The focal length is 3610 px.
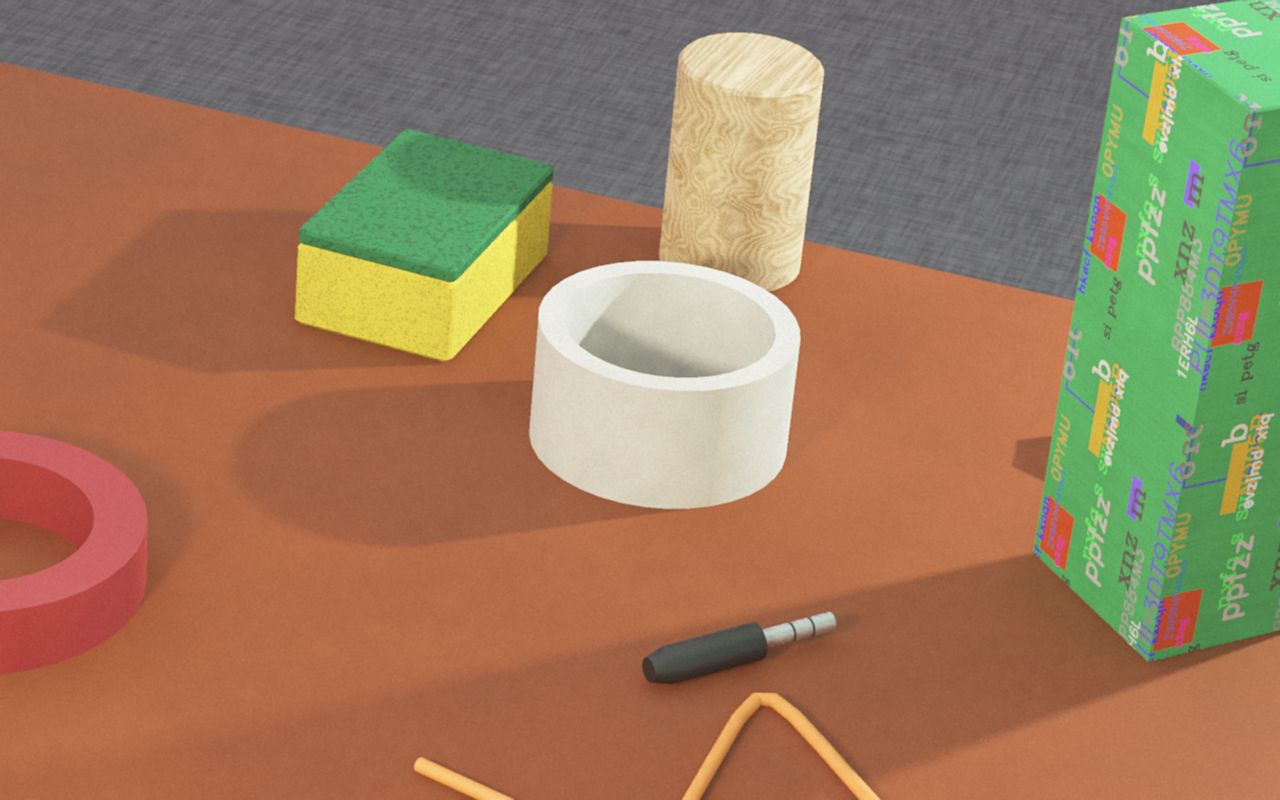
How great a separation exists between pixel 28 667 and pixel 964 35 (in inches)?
82.57

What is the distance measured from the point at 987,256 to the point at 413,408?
5.019 feet

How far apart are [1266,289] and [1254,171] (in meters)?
0.05

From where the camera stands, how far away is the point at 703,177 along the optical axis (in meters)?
1.38

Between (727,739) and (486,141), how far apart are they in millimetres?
1785

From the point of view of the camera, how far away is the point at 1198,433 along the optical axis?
116.2 cm

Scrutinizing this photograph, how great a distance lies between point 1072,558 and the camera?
123.7 cm

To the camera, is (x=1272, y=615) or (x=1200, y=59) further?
(x=1272, y=615)

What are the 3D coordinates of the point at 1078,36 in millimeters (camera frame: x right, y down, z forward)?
(385, -319, 3169)

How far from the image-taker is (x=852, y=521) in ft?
4.16

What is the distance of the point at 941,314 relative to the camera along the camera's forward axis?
1.41 meters

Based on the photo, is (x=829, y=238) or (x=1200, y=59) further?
(x=829, y=238)

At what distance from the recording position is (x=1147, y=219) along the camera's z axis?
116.3cm

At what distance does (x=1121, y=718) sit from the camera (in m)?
1.18

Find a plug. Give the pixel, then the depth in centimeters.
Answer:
(727,648), 117.3 centimeters

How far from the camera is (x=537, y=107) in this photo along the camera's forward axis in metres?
2.95

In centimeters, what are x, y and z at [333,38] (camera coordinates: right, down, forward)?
(-25.8, -30.4, 303.4)

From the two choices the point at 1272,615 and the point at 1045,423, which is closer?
the point at 1272,615

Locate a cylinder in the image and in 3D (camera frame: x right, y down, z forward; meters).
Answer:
(741, 157), at (0.039, -0.092, 1.372)
